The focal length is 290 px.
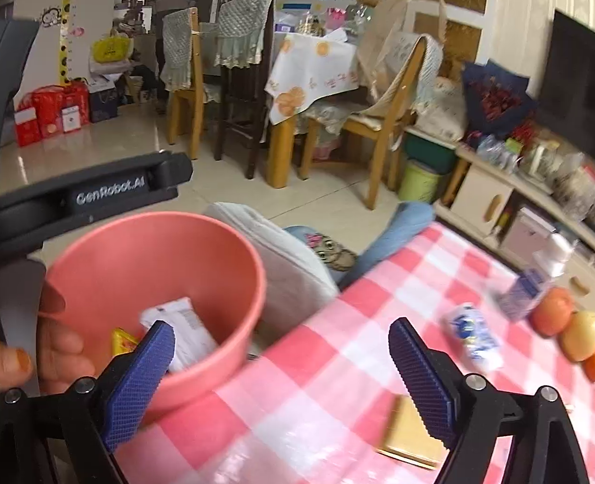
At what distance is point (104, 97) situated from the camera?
2135 millimetres

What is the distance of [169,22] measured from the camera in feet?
3.972

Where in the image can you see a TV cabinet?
[566, 210]

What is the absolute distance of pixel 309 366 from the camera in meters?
0.247

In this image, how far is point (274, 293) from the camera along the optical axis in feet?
1.211

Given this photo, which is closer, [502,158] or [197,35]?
[502,158]

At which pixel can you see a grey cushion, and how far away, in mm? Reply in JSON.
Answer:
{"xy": [282, 263], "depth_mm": 357}

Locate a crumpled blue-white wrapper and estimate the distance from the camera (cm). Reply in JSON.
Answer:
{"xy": [474, 336], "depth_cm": 26.7}

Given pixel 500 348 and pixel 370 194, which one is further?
pixel 370 194

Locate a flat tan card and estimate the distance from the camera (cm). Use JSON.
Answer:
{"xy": [412, 436], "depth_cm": 19.0}

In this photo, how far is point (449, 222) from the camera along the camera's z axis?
1.365m

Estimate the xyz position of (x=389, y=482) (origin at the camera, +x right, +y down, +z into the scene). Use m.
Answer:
(0.075, 0.189, 0.163)

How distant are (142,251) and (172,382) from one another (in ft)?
0.656

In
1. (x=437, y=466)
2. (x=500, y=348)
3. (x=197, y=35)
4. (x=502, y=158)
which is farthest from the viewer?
(x=197, y=35)

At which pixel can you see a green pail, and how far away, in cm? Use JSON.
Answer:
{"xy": [419, 182], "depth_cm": 146.0}

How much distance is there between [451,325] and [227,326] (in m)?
0.277

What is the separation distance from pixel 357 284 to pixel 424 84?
1.193m

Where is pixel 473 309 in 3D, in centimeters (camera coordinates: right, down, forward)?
(20.9, 7.8, 29.2)

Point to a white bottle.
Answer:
[536,279]

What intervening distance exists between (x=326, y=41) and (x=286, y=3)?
4.234 ft

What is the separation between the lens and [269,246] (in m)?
0.365

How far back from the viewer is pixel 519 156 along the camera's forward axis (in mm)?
1107

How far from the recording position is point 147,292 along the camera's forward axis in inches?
13.26
